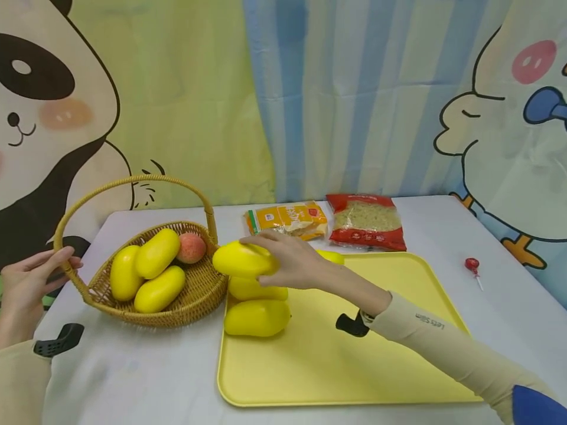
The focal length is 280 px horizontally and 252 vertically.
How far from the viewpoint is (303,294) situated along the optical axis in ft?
2.07

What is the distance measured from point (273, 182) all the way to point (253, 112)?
21.5cm

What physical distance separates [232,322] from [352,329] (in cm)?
20.4

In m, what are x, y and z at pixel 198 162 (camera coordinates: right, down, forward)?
(-0.218, -0.141, 0.700)

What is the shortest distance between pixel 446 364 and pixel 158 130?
0.69 metres

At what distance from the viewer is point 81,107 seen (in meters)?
0.57

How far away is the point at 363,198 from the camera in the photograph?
0.73m

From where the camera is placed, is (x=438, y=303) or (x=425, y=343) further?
(x=438, y=303)

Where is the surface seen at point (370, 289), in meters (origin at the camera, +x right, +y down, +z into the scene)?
(0.111, 0.111, 0.363)

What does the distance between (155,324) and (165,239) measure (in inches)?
6.82

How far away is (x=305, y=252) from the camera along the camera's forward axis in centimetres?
38.5

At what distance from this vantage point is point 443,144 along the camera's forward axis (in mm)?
751

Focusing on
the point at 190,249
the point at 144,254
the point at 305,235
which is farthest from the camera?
the point at 305,235

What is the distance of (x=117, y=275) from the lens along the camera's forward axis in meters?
0.52

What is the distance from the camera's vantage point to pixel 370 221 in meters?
0.68

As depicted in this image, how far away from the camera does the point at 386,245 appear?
647mm

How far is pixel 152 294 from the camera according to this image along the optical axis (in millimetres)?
495

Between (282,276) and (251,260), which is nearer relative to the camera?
(282,276)

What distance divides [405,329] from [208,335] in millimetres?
328

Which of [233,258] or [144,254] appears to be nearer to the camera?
[233,258]

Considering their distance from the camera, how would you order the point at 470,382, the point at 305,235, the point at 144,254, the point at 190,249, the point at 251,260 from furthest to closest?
1. the point at 305,235
2. the point at 190,249
3. the point at 144,254
4. the point at 251,260
5. the point at 470,382

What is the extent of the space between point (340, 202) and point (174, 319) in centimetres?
49.7

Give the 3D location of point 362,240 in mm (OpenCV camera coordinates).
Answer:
(180, 72, 647)
